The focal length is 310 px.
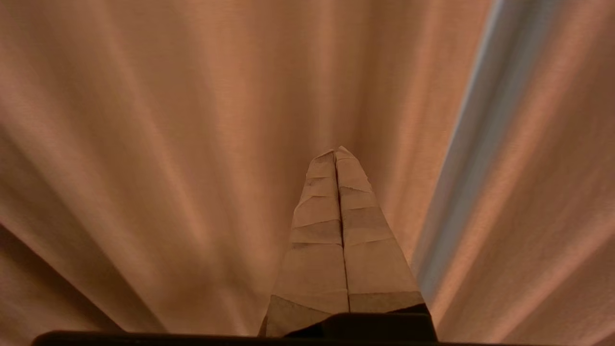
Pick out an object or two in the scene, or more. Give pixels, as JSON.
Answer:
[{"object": "curtain folds", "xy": [191, 120]}]

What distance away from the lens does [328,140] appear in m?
0.337
